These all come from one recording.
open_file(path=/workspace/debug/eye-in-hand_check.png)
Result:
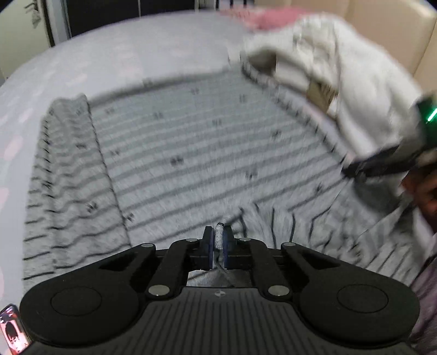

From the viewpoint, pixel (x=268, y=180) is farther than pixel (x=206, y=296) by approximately 8.7 inches.
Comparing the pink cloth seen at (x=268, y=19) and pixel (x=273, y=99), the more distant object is the pink cloth seen at (x=268, y=19).
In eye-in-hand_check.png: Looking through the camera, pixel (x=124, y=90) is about 14.4 inches away.
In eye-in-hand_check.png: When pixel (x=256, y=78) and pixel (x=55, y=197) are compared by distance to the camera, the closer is pixel (x=55, y=197).
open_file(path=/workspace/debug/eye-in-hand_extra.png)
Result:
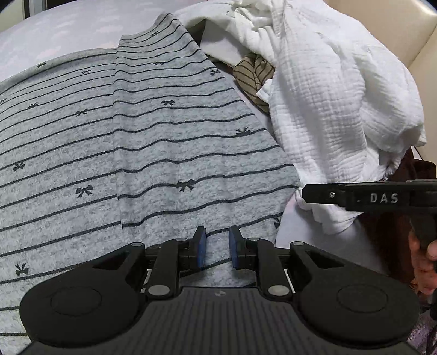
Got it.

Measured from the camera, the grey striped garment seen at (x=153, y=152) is 7.8 inches away.
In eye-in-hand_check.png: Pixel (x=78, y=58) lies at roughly 21.8 inches from the camera.
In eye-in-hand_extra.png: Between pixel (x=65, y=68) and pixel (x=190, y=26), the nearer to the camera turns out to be pixel (x=65, y=68).
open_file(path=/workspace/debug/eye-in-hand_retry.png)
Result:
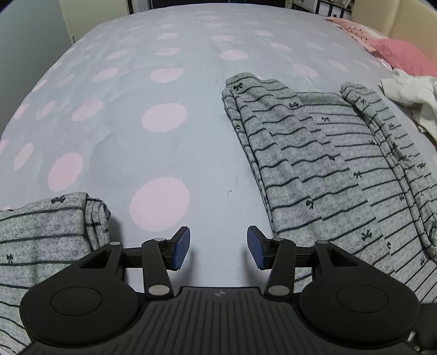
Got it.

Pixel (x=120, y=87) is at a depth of 14.0 inches.
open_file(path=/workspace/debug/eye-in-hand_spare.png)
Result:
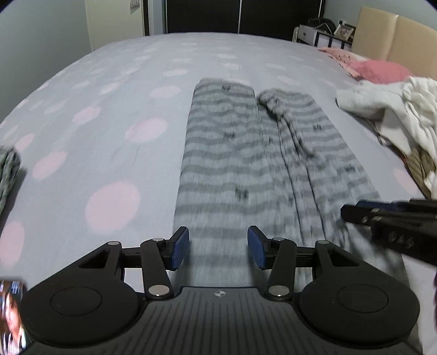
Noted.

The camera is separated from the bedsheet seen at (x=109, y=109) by 14.3 inches.
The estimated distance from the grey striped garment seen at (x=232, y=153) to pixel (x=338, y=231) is 6.4 inches.
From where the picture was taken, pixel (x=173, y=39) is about 35.7 inches away.
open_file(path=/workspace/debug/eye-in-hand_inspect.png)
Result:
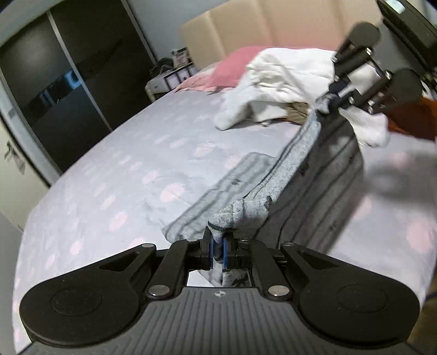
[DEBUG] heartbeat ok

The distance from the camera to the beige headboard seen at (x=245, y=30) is 40.9 inches.
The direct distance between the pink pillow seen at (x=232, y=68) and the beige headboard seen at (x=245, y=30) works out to 17.1 inches.
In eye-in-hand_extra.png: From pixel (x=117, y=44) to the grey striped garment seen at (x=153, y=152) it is 12.5 inches.
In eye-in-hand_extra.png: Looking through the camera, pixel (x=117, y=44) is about 12.4 inches away.
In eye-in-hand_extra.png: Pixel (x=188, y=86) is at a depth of 10.6 inches.
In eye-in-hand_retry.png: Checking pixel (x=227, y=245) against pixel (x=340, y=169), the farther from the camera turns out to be pixel (x=340, y=169).
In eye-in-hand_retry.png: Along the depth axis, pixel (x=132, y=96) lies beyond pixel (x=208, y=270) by 5.8 inches.
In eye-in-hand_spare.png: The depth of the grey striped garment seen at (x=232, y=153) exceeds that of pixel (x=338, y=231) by 2.8 inches.
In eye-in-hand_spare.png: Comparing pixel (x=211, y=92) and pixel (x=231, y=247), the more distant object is pixel (x=211, y=92).
